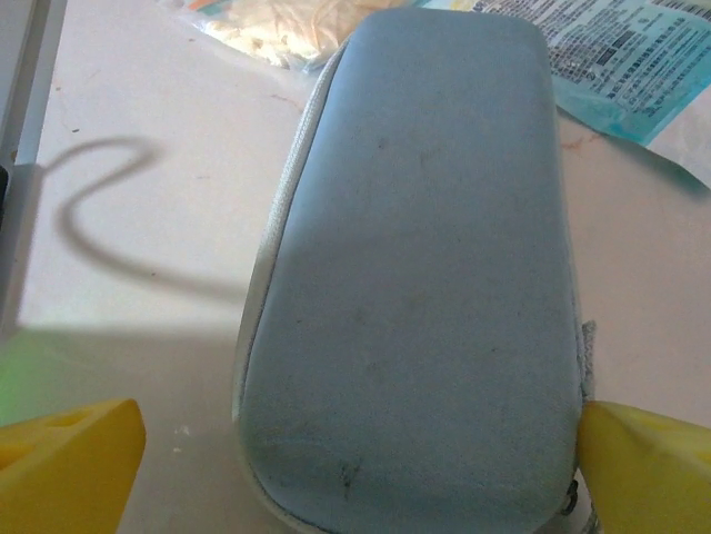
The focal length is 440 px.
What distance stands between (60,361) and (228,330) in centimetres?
5.4

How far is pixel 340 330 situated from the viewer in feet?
0.33

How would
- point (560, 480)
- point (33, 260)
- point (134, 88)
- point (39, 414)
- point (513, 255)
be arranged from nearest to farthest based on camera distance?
point (560, 480), point (513, 255), point (39, 414), point (33, 260), point (134, 88)

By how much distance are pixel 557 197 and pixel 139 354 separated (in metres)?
0.13

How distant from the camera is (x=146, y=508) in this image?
116mm

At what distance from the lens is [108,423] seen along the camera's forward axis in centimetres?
8.3

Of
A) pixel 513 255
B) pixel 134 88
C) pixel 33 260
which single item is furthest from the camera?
pixel 134 88

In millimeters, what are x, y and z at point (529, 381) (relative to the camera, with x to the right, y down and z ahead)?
(38, 25, 94)

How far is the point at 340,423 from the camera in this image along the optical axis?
8.9 centimetres

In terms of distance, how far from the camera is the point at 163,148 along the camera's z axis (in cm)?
18.1

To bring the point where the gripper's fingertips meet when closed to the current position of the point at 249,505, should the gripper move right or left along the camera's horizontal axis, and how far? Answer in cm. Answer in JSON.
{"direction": "left", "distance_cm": 2.9}

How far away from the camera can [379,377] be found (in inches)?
3.69

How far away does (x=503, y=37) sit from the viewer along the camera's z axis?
15.0 cm

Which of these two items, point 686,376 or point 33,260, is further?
point 33,260

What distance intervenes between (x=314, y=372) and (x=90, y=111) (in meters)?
0.17

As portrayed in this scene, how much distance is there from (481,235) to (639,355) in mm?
66

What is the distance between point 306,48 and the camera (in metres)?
0.20

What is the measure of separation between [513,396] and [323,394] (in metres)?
0.04

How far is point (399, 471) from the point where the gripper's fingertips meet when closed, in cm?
1.3

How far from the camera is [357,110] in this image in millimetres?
134

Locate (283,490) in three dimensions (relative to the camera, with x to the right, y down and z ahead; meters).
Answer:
(-0.014, 0.046, 0.089)

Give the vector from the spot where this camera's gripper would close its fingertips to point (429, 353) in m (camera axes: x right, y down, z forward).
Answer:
(0.016, -0.015, 0.003)

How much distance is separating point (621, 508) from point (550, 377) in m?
0.03

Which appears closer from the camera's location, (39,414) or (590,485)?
(590,485)

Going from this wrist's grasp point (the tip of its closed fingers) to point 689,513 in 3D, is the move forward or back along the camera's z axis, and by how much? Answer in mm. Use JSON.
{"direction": "back", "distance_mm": 29}

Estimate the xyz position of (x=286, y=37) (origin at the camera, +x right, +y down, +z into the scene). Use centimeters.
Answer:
(-3.0, -10.4, 19.8)
